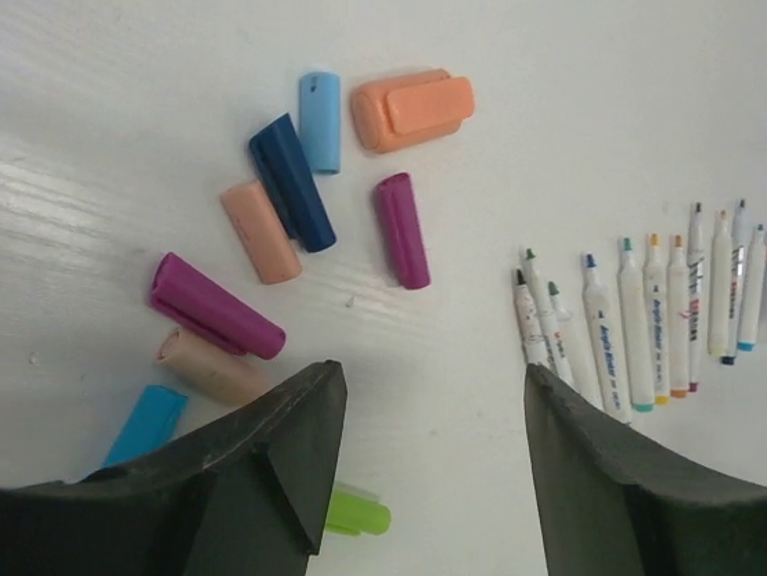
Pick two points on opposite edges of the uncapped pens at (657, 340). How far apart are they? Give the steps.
Physical size: about 11.2 cm
Edges: (652, 233), (660, 403)
Apparent size = sqrt((660 - 652)^2 + (403 - 233)^2) = 170 px
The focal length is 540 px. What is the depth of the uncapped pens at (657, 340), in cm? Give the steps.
Depth = focal length * physical size / apparent size = 540 * 11.2 / 170 = 35.6 cm
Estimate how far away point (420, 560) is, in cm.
22.7
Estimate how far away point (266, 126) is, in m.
0.166
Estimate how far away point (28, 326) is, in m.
0.130
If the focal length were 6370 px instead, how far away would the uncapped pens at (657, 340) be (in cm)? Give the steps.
Depth = focal length * physical size / apparent size = 6370 * 11.2 / 170 = 419.7 cm
